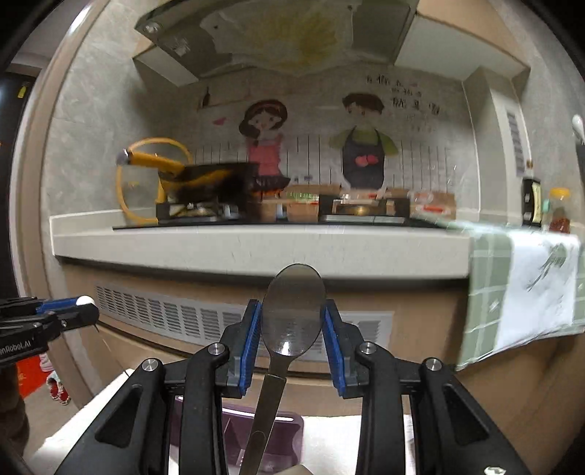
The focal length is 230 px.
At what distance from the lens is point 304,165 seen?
79.8cm

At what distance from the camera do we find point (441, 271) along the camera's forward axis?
22.4 cm

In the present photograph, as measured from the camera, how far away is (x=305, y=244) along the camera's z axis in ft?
0.802

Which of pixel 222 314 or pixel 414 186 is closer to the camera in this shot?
pixel 222 314

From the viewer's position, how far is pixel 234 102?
79.0 centimetres

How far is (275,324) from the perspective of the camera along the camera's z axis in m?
0.115

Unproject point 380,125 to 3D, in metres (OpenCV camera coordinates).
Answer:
(0.341, -0.469, 0.721)

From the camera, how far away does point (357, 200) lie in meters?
0.522

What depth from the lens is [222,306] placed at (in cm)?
30.2

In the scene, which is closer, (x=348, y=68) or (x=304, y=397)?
(x=304, y=397)

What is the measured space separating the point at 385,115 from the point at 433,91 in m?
0.299

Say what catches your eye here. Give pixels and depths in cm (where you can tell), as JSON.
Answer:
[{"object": "purple utensil box", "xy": [274, 436], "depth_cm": 20.7}, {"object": "pan", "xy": [216, 179], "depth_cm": 51.3}, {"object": "steel spoon", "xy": [282, 351], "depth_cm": 10.9}, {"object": "green-and-white towel", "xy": [530, 285]}]

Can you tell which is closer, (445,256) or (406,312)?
(445,256)

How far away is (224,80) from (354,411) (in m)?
1.213

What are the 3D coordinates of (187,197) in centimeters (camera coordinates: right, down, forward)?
(-27.2, -13.4, 54.0)

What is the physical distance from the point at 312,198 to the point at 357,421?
712 mm

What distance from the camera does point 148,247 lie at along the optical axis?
280 millimetres

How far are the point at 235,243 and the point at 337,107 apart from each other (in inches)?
29.94
